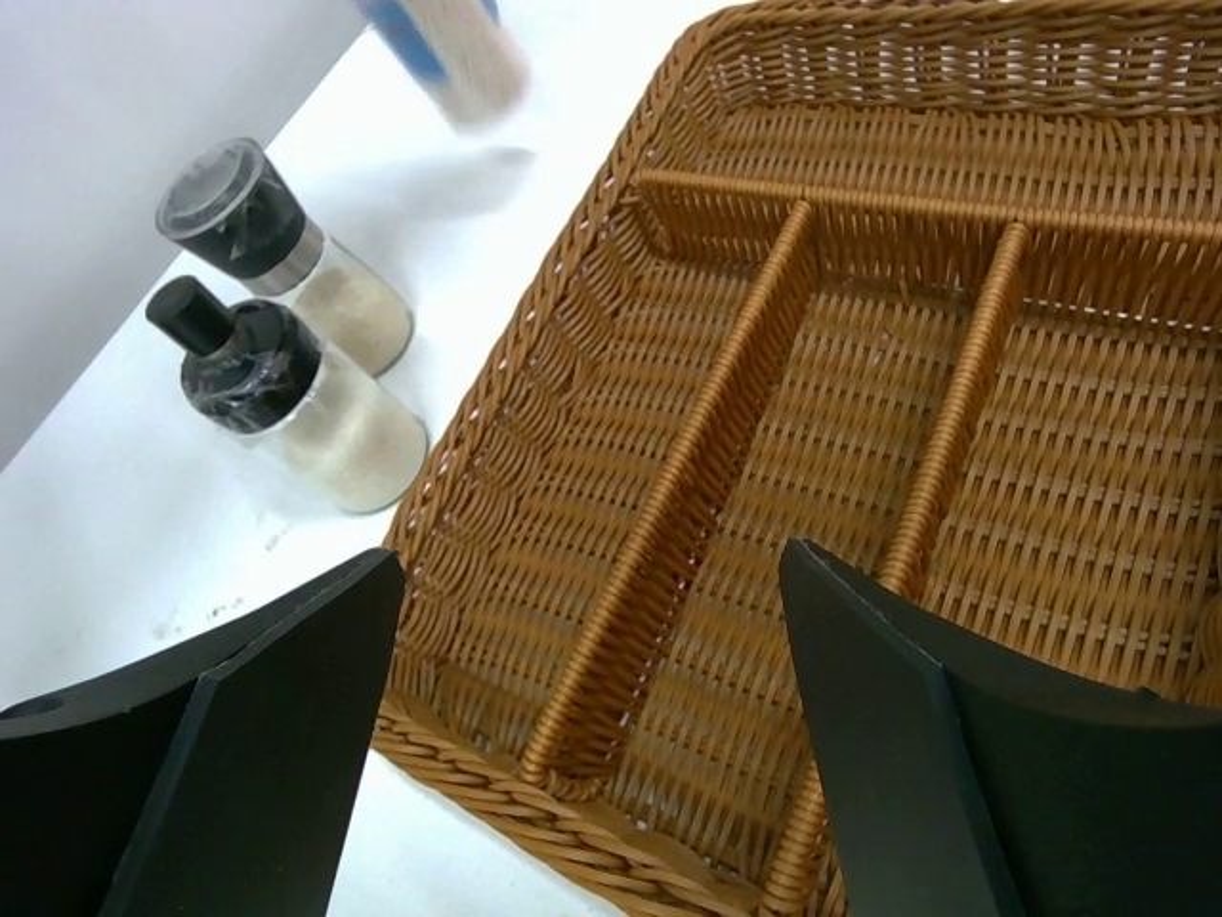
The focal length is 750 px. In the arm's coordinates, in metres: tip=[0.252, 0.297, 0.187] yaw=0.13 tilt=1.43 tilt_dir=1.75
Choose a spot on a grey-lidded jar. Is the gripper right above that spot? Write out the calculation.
Grey-lidded jar: at (231, 211)
Going straight down, the gripper lands at: (751, 727)
Error right in the picture ≈ -0.190 m
Error up in the picture ≈ 0.215 m
Picture right, in the arm's axes = (cos(yaw), sin(yaw)) = (cos(0.13), sin(0.13)) = (0.992, 0.130)
Picture up, in the arm's axes = (-sin(yaw), cos(yaw)) = (-0.130, 0.992)
Move = error right × picture right + error up × picture up = -0.190 × (0.992, 0.130) + 0.215 × (-0.130, 0.992) = (-0.216, 0.189) m
Target = tip + move = (0.252, 0.297) + (-0.216, 0.189) = (0.036, 0.486) m
Length of the move = √((-0.216)² + 0.189²) = 0.287 m
Lined up (within 0.02 m)? 0.287 ≥ 0.02, so no
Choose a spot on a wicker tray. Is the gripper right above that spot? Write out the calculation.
Wicker tray: at (875, 297)
Going straight down, the gripper lands at: (751, 727)
Error right in the picture ≈ 0.076 m
Error up in the picture ≈ 0.180 m
Picture right, in the arm's axes = (cos(yaw), sin(yaw)) = (cos(0.13), sin(0.13)) = (0.992, 0.130)
Picture up, in the arm's axes = (-sin(yaw), cos(yaw)) = (-0.130, 0.992)
Move = error right × picture right + error up × picture up = 0.076 × (0.992, 0.130) + 0.180 × (-0.130, 0.992) = (0.052, 0.188) m
Target = tip + move = (0.252, 0.297) + (0.052, 0.188) = (0.304, 0.485) m
Length of the move = √(0.052² + 0.188²) = 0.195 m
Lined up (within 0.02 m)? 0.195 ≥ 0.02, so no
